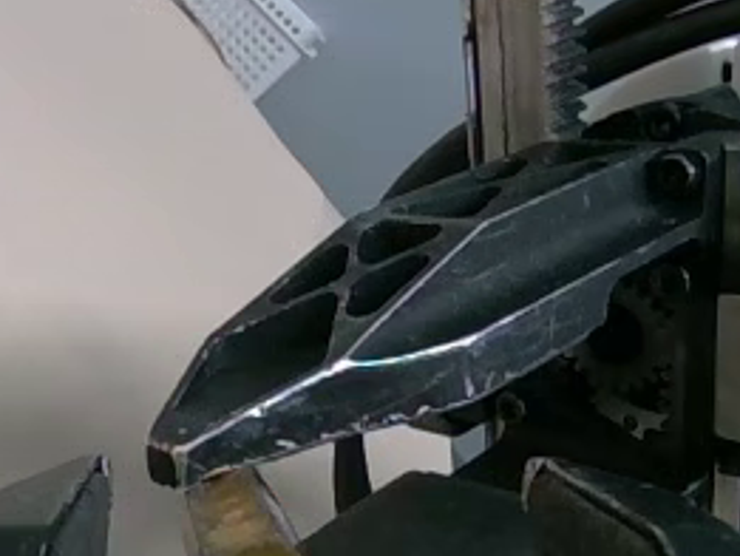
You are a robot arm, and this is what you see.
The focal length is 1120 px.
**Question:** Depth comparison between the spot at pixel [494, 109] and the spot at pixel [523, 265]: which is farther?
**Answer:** the spot at pixel [494, 109]

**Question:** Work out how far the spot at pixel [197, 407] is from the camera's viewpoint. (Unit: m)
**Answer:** 0.107 m

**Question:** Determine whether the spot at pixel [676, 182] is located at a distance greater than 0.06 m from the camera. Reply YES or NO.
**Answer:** YES

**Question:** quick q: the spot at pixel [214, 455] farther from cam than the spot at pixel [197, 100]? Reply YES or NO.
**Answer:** NO

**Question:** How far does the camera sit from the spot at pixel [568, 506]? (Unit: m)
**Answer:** 0.096 m

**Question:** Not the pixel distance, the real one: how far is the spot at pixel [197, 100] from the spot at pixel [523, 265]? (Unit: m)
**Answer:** 0.466 m

